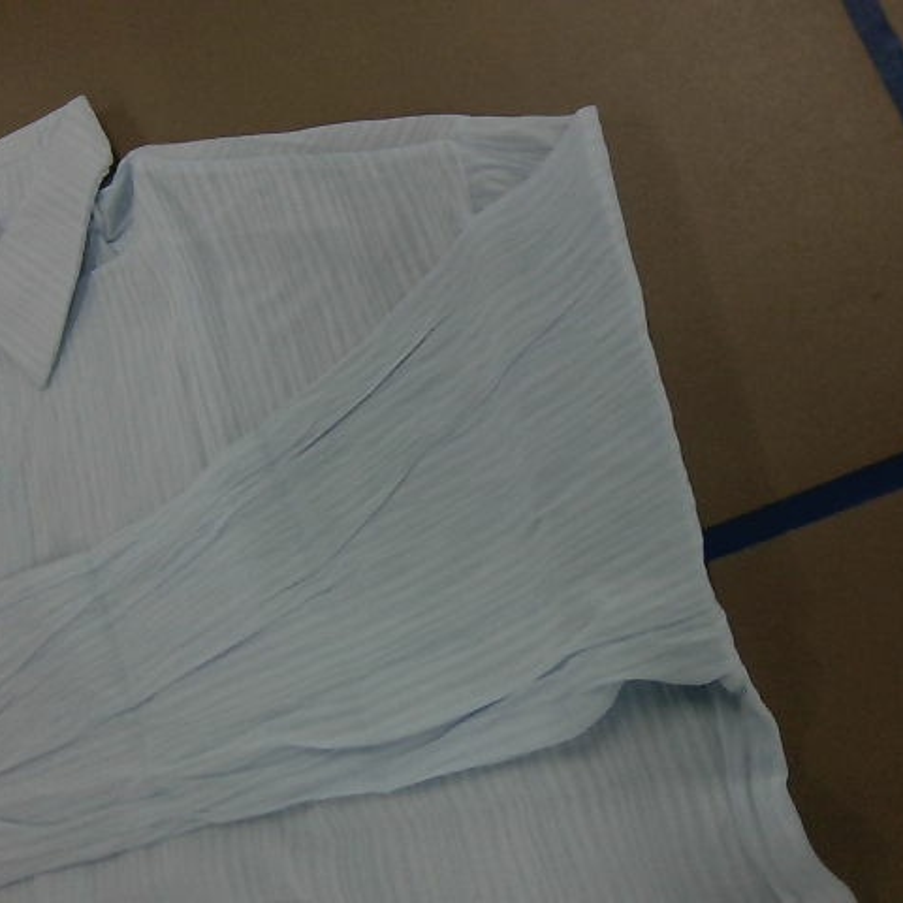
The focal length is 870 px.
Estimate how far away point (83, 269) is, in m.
0.373
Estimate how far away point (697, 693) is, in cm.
26.8
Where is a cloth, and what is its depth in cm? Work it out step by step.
Location: (326, 522)
Opposite edges: (228, 140), (335, 796)
Apparent size = √((335 − 228)² + (796 − 140)²) = 665 px
Real size ≈ 26.0 cm
Depth = focal length × real size / apparent size = 870 × 26.0 / 665 = 34.0 cm
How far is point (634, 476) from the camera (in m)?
0.271
